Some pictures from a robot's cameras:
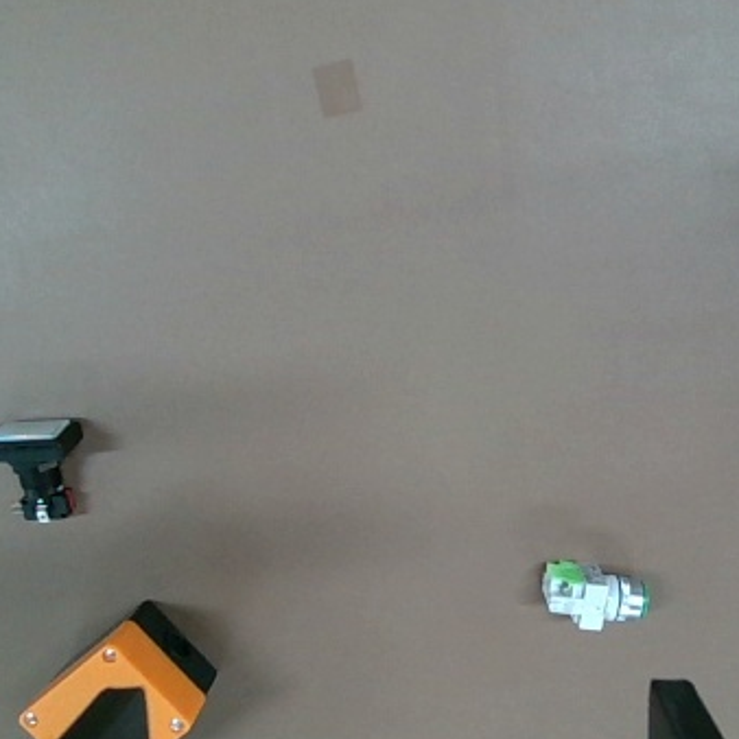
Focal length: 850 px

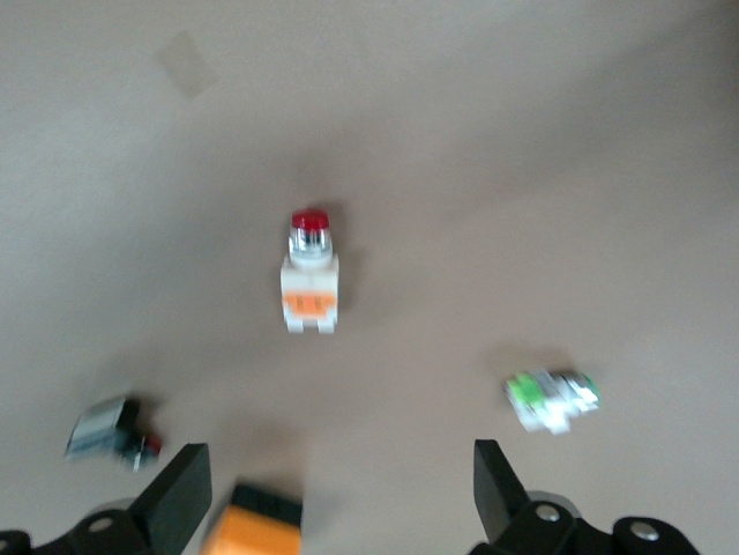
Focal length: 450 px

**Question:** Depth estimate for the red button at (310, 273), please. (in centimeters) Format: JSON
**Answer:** {"value_cm": 28.7}

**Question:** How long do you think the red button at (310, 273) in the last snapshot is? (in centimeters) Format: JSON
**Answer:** {"value_cm": 8.0}

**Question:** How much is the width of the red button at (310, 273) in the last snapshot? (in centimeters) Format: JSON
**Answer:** {"value_cm": 3.7}

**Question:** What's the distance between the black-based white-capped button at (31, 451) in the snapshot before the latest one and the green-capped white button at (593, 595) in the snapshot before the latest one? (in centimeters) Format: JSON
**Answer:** {"value_cm": 34.4}

